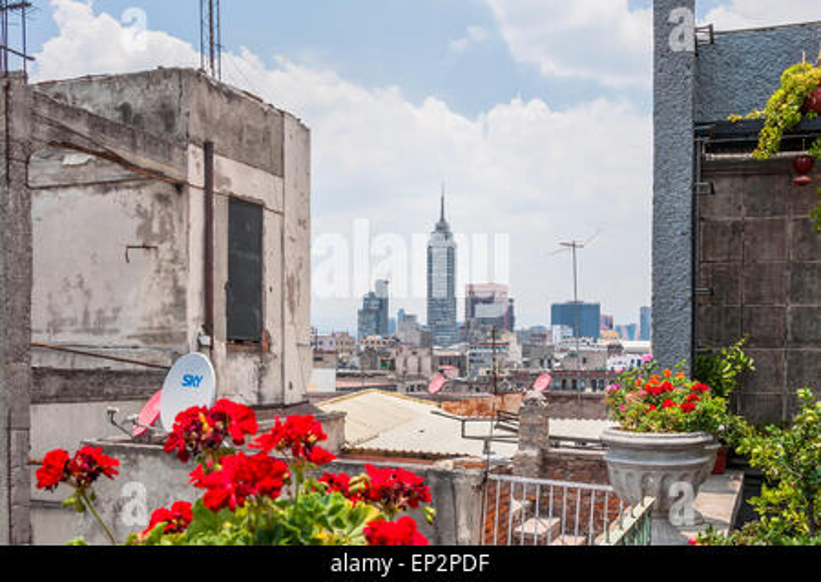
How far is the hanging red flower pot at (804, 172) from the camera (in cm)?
885.2
